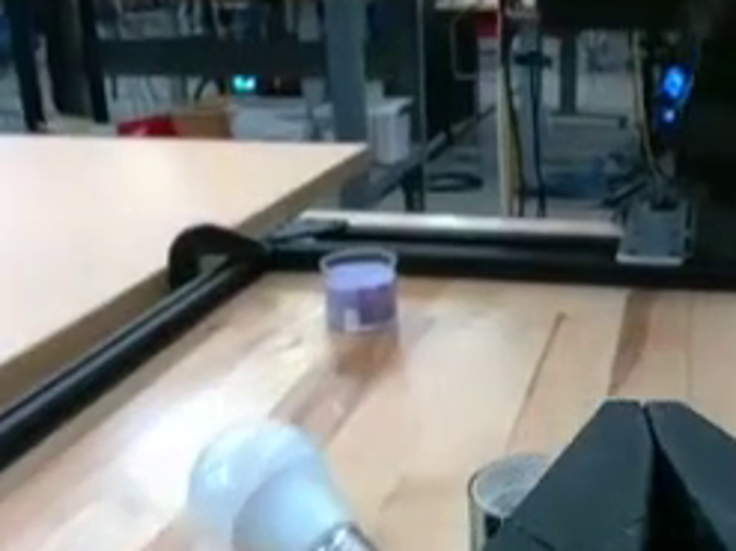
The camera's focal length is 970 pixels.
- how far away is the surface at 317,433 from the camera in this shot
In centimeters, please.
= 52.5
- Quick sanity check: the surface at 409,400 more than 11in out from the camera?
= Yes
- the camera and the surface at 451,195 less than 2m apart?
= No
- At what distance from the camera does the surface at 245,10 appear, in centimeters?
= 312.2
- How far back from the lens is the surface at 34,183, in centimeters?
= 110.7
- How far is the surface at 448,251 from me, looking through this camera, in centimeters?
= 75.5
